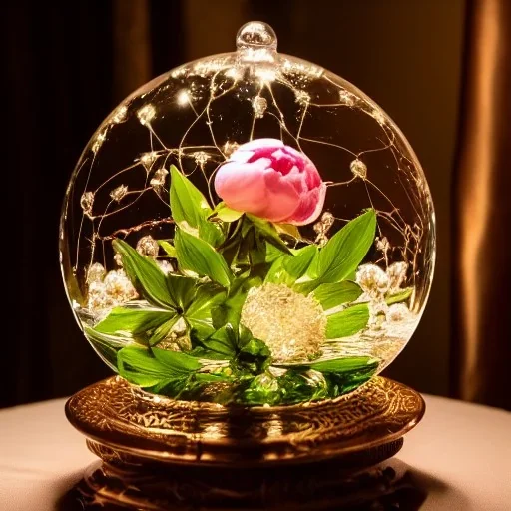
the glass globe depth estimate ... 972 millimetres
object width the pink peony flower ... 72 millimetres
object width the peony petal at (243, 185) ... 38 millimetres
